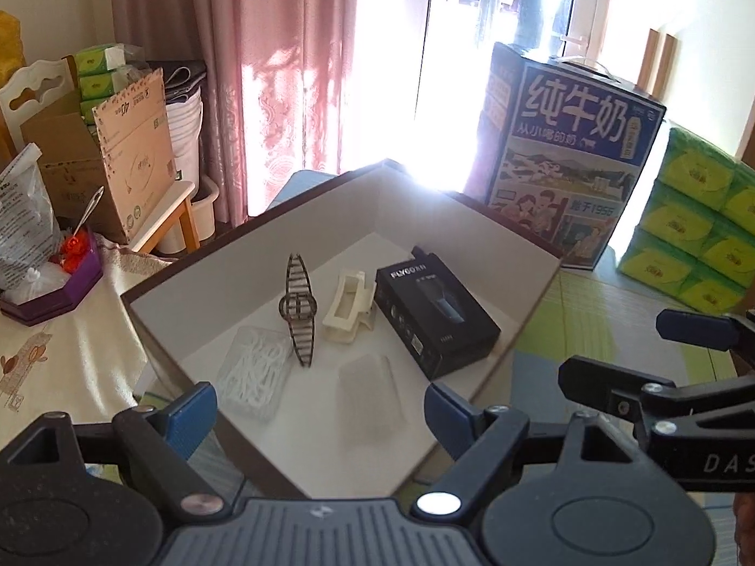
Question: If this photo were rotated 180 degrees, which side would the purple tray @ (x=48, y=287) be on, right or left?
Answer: Right

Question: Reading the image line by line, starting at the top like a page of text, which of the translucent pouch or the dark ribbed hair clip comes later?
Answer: The translucent pouch

